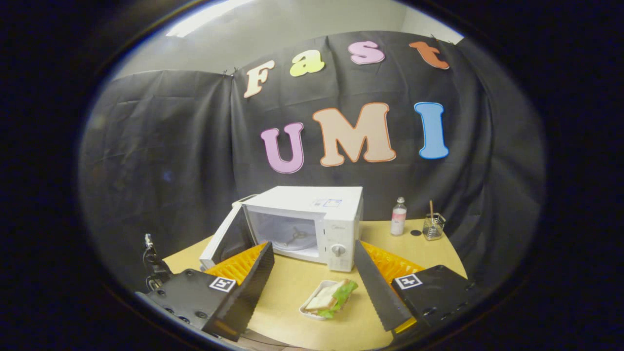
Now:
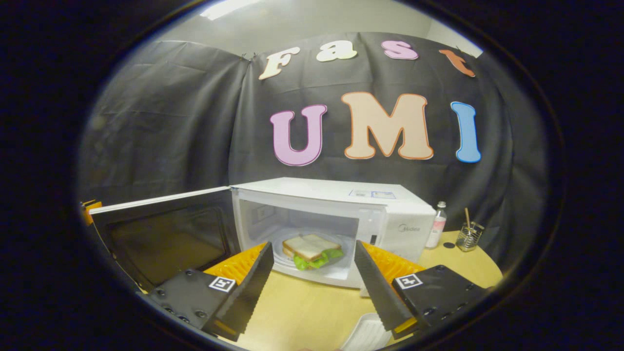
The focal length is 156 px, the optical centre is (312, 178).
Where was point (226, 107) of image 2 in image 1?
[221, 128]
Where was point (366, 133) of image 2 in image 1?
[335, 145]
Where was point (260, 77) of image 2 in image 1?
[245, 95]
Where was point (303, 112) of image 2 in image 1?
[285, 129]
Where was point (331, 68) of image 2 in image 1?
[303, 83]
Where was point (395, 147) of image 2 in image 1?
[360, 154]
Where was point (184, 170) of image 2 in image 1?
[200, 187]
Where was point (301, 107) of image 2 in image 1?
[283, 125]
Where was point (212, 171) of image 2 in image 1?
[222, 182]
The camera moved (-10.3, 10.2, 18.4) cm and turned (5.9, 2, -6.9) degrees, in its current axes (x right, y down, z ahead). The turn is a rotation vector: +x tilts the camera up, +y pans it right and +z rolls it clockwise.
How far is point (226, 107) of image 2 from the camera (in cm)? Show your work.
Match in image 1: (221, 128)
Lens distortion: too large to triangulate
Depth ≈ 74.6 cm
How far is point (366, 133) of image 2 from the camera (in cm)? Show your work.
Match in image 1: (335, 145)
Lens distortion: too large to triangulate
Depth ≈ 55.9 cm
